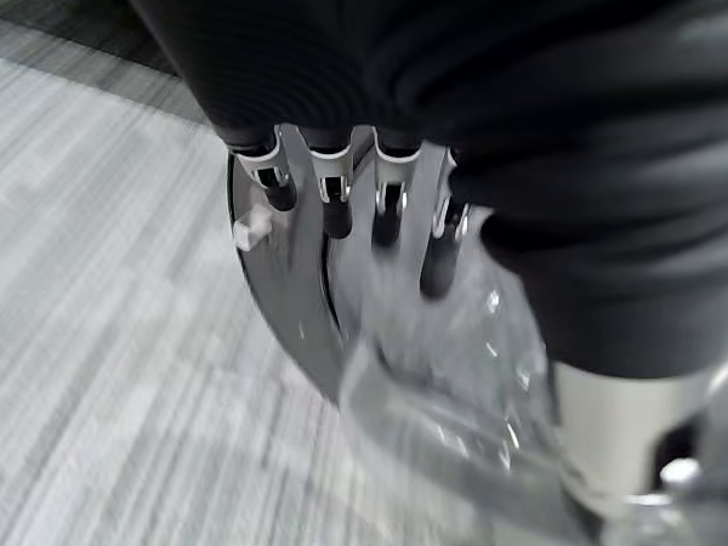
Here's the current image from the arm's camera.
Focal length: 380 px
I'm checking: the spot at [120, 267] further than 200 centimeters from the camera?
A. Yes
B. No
B.
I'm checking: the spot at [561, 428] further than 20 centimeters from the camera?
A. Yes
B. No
B.
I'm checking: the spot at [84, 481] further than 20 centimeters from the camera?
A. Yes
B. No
A.
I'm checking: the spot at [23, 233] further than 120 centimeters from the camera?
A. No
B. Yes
A.
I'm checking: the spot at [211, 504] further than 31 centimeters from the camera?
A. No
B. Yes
B.
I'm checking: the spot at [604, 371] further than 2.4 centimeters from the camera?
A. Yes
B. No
A.
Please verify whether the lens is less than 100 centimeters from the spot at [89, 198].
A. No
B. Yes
B.
